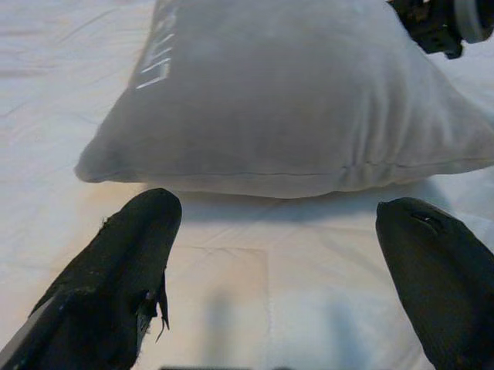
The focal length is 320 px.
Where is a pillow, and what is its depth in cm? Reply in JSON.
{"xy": [266, 98], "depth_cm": 17.9}
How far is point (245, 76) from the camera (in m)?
0.181
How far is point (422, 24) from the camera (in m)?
0.230
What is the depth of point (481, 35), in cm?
22.1
